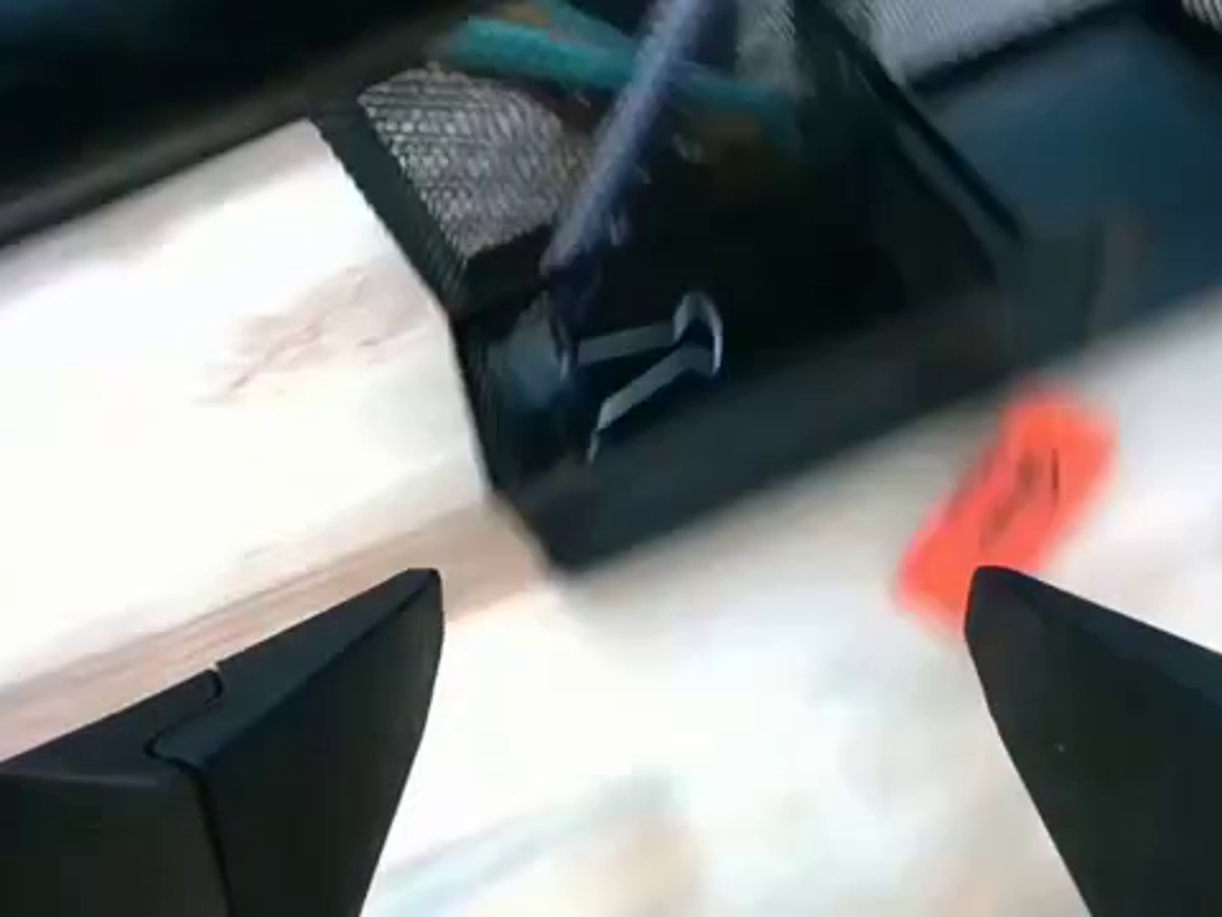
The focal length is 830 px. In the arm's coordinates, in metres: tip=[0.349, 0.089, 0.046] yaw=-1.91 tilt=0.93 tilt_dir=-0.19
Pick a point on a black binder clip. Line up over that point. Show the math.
Black binder clip: pixel (637, 357)
Where the gripper would land: (751, 728)
Gap right in the picture ≈ -0.019 m
Gap up in the picture ≈ 0.081 m
Picture right, in the arm's axes = (cos(yaw), sin(yaw)) = (cos(-1.91), sin(-1.91)) = (-0.333, -0.943)
Picture up, in the arm's axes = (-sin(yaw), cos(yaw)) = (0.943, -0.333)
Move = gap right * picture right + gap up * picture up = -0.019 * (-0.333, -0.943) + 0.081 * (0.943, -0.333) = (0.083, -0.009) m
Target = tip + move = (0.349, 0.089) + (0.083, -0.009) = (0.432, 0.080) m
Distance to move = sqrt(0.083^2 + (-0.009)^2) = 0.083 m
Lined up already (within 0.02 m)? 0.083 >= 0.02, so no
